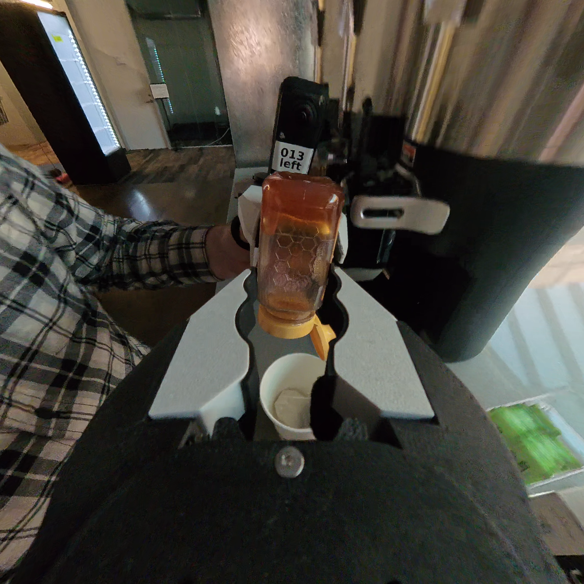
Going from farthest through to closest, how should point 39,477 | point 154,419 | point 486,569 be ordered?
1. point 39,477
2. point 154,419
3. point 486,569

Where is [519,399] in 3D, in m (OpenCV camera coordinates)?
(0.339, 0.160, 0.366)

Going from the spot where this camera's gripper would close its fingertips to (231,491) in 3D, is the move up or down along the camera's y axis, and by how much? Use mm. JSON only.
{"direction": "down", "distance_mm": 52}

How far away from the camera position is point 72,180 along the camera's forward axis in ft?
12.857

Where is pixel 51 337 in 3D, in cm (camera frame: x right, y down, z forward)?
(-20.6, 3.9, 21.0)

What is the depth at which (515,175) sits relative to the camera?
0.224 metres

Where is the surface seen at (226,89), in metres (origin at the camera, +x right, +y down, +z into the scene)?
(-0.280, -0.861, 1.043)

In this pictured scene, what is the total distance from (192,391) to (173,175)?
5.283 meters

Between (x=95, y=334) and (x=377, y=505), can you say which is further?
(x=95, y=334)

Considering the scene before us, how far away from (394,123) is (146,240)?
43.6 cm

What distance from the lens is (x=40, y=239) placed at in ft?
0.755

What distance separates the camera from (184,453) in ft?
0.165

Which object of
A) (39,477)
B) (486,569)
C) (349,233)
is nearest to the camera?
(486,569)

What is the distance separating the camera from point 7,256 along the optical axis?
193mm

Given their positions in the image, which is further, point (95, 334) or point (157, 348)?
point (95, 334)

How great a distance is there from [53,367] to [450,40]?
448 mm

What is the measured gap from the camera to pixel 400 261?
48.7 centimetres

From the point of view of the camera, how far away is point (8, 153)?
24.1 centimetres

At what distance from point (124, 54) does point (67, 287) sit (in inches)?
279.04

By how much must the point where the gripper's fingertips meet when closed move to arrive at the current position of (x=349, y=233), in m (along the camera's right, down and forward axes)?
(0.132, -0.122, 0.416)

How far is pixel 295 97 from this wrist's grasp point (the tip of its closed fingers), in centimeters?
16.6

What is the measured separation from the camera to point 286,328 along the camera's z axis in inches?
5.69

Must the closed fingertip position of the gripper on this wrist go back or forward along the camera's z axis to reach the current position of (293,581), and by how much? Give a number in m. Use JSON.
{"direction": "back", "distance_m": 0.116}

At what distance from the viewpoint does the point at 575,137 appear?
0.198 meters

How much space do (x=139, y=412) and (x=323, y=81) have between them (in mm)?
772

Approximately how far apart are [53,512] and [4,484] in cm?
21.4

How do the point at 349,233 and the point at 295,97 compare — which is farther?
the point at 349,233
